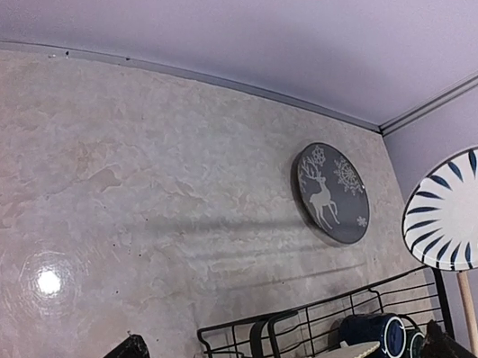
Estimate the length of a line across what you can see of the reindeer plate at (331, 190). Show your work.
Actual size ≈ 21.2 cm
Edges: (309, 146), (357, 241)
Size in the image = √((357 − 309)² + (241 − 146)²) = 106 px
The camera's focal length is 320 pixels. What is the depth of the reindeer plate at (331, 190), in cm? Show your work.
Depth = focal length × actual size ÷ size in the image = 320 × 21.2 ÷ 106 = 64.0 cm
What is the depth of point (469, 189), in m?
0.321
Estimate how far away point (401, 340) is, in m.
0.447
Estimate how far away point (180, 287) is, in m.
0.372
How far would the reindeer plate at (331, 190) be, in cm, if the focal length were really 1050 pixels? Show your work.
Depth = focal length × actual size ÷ size in the image = 1050 × 21.2 ÷ 106 = 210.0 cm
